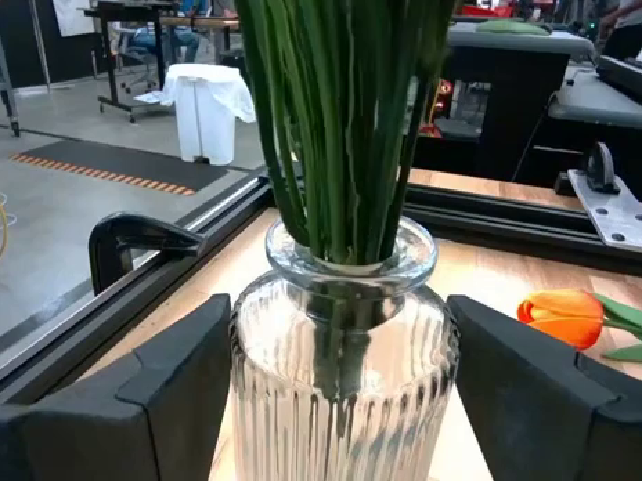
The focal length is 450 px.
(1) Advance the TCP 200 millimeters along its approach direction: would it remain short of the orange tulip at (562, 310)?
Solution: no
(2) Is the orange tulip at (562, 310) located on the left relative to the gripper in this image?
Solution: no
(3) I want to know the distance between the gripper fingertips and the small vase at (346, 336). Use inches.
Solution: around 0.8 inches
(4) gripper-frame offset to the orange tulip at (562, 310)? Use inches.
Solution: 5.4 inches to the right, 2.7 inches down, 4.9 inches forward
